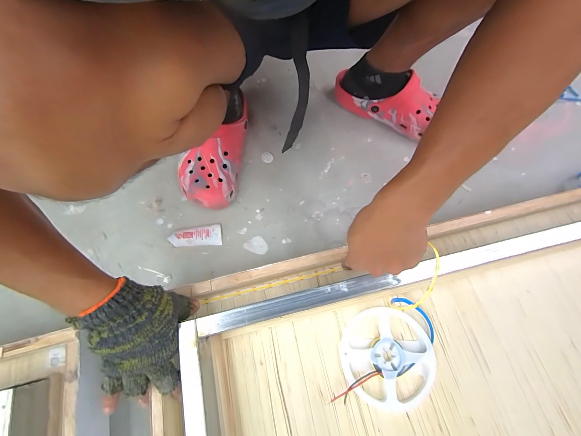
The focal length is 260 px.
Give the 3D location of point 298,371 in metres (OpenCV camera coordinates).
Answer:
(0.011, 0.214, 0.361)

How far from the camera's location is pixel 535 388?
1.139 ft

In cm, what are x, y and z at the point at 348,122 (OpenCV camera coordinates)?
(12.1, -19.9, 54.0)

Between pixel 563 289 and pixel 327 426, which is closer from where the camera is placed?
pixel 327 426

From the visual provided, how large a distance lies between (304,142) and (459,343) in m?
0.424

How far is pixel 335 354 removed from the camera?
0.366 metres

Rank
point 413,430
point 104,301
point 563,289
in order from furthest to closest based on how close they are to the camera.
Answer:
point 563,289 → point 413,430 → point 104,301

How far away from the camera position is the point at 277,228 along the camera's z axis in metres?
0.460

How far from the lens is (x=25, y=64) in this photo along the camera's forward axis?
11.0 centimetres

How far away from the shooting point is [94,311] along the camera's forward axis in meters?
0.260

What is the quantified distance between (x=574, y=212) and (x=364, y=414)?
471 millimetres

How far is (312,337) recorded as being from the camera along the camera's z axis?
0.376 meters

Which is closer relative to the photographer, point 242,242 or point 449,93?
point 449,93

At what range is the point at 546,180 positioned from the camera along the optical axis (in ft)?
1.590

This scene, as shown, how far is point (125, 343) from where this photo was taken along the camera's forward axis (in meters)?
0.280

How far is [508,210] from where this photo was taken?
0.393 metres

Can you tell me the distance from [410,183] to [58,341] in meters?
0.465

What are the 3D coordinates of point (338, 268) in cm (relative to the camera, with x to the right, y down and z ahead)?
(7.5, 7.8, 40.0)

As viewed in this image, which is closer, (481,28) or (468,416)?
(481,28)

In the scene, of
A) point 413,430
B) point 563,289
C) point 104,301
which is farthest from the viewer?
point 563,289

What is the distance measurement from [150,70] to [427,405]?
1.543ft

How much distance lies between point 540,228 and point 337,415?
17.14 inches

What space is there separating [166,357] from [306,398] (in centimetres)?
19.1
